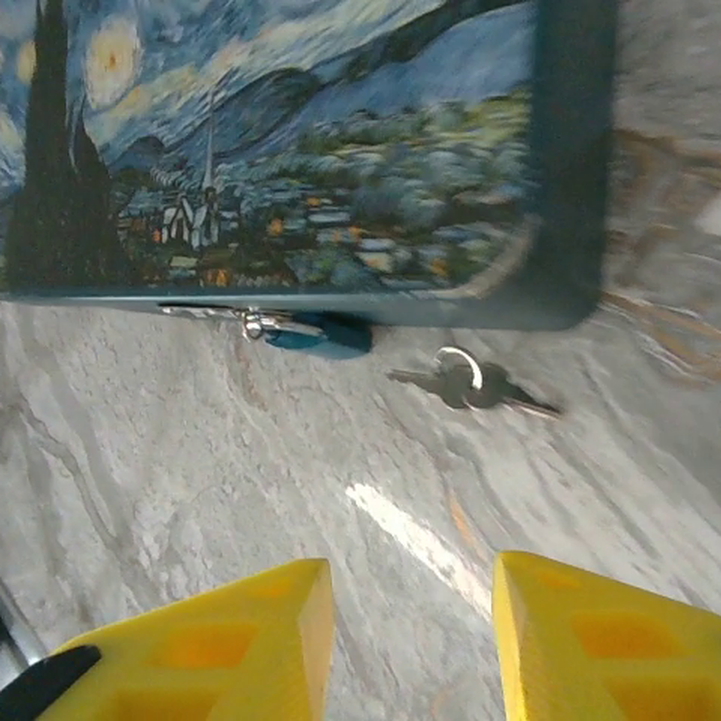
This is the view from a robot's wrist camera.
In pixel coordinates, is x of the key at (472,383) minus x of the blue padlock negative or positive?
Positive.
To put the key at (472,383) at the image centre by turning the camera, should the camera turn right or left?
Right.
